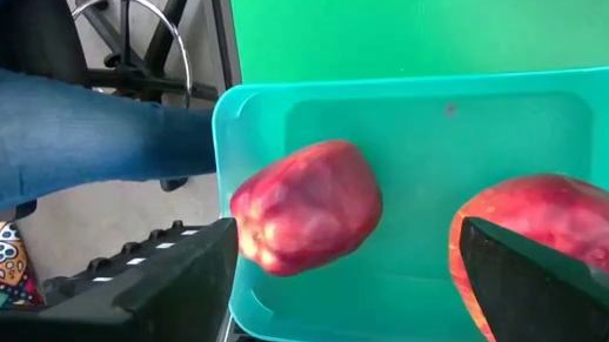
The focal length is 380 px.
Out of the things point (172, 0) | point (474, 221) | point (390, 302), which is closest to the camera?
point (474, 221)

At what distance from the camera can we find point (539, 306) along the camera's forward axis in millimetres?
68

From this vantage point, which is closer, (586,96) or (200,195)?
(586,96)

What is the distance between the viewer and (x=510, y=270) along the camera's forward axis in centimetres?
7.6

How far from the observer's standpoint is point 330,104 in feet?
0.743

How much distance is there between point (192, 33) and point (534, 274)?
4.303 feet

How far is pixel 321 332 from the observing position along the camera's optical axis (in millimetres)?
198

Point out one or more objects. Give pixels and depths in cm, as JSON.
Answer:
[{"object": "teal bin", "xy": [437, 123], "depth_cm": 20.8}]

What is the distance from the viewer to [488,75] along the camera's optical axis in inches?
7.25

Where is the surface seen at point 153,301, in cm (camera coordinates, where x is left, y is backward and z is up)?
(2.4, -6.2, -2.1)

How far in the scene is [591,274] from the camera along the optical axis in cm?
6.5

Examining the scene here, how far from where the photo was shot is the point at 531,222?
0.434 ft

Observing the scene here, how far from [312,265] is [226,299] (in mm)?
111

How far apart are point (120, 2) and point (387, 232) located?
50.56 inches

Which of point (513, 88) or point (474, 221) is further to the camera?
point (513, 88)

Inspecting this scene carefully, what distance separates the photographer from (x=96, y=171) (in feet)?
2.031

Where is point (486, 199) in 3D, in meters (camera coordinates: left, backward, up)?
(-0.074, -0.152, -0.011)

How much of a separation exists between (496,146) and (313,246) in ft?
0.365
